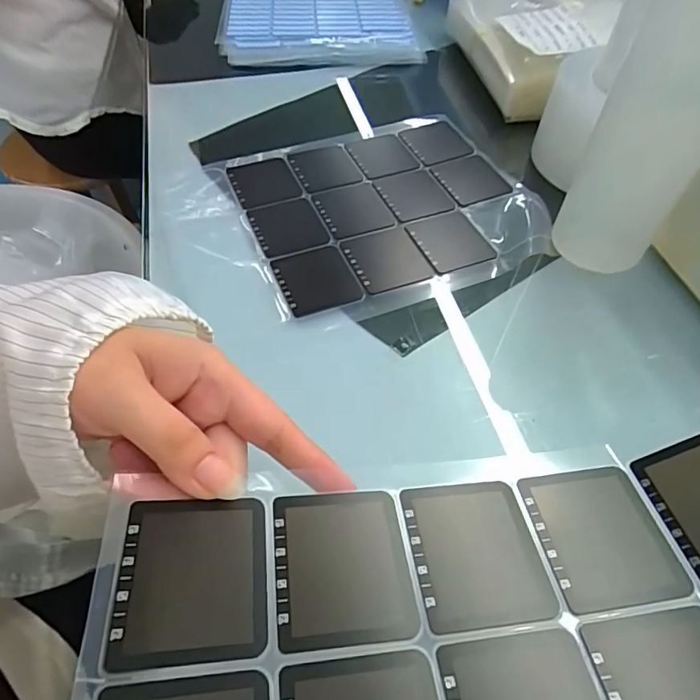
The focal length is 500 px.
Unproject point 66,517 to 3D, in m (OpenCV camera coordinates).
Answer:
(-0.272, 0.160, 0.478)

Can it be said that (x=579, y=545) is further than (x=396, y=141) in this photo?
No

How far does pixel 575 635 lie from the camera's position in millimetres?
177

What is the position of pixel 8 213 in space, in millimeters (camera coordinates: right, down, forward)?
(-466, -186, 680)

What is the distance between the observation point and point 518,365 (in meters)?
0.465

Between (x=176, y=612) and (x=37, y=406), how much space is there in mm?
94

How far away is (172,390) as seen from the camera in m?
0.204

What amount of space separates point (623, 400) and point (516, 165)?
231mm

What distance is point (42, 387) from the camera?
0.606 feet

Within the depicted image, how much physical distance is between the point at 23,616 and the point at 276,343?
244mm

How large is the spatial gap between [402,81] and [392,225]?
30.4 cm

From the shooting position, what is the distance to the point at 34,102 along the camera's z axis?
757 millimetres

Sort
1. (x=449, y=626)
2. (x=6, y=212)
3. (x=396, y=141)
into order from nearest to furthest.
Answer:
1. (x=449, y=626)
2. (x=396, y=141)
3. (x=6, y=212)

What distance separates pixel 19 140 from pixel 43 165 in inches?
3.03

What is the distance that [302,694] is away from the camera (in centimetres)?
15.7

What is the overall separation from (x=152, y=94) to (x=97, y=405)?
17.38 inches

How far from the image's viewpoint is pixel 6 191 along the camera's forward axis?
690 mm

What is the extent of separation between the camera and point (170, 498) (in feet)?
0.631

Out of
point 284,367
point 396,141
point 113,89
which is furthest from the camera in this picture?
point 113,89

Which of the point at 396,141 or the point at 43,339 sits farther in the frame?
the point at 396,141

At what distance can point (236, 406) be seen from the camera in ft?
0.679

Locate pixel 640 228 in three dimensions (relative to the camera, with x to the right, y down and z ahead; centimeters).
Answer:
(19.2, -8.1, 33.1)
